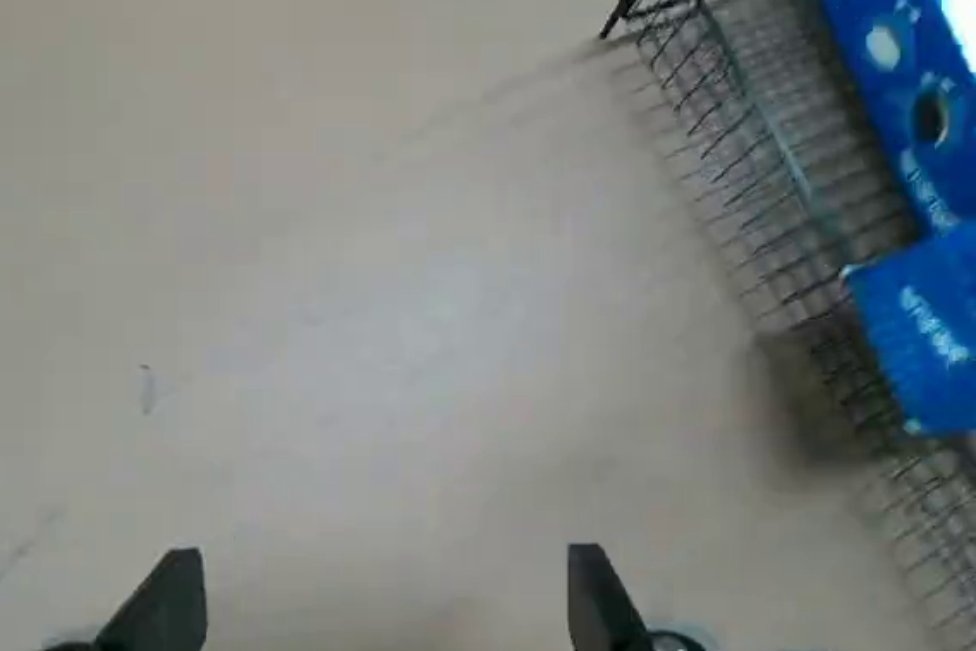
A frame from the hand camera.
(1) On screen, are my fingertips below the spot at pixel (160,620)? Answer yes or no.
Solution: No.
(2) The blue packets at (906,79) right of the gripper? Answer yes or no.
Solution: Yes
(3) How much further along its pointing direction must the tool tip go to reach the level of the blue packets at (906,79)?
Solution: Around 16.8 cm forward.
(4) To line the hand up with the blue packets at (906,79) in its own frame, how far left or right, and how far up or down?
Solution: Move the gripper 22.8 cm right and 14.8 cm up.
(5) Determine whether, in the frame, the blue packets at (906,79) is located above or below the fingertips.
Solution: In the frame, the blue packets at (906,79) is above the fingertips.
